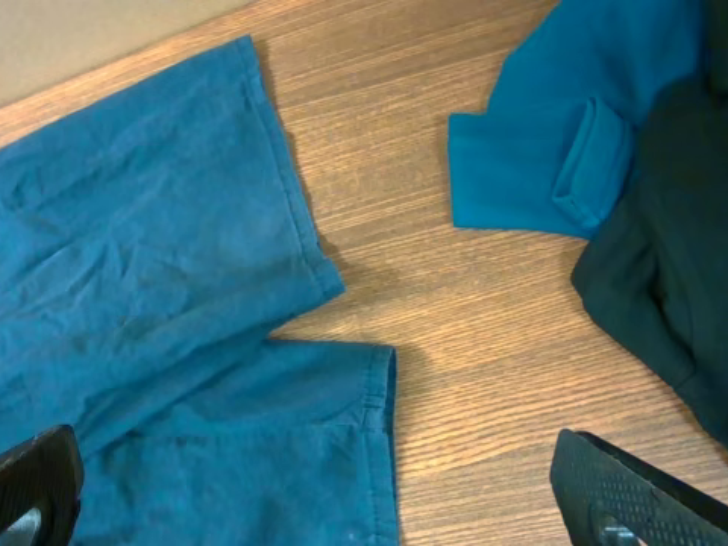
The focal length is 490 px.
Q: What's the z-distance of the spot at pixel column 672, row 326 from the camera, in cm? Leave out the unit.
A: 26.7
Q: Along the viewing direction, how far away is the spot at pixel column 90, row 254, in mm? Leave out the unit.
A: 348
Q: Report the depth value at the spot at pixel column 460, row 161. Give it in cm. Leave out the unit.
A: 31.9
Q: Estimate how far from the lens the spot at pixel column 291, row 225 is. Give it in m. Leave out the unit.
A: 0.335
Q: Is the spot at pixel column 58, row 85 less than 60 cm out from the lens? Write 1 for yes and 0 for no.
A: 1
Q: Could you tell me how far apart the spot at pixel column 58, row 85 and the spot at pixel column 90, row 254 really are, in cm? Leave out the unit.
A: 17.8
